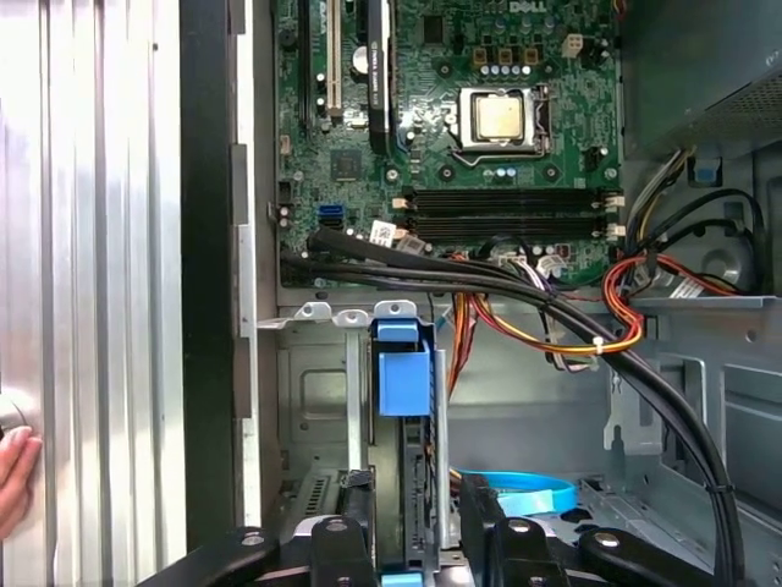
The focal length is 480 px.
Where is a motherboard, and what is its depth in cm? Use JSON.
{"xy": [446, 125], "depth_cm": 34.5}
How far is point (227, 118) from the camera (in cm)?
18.4
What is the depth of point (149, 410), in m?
0.353
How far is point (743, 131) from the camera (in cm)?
30.3
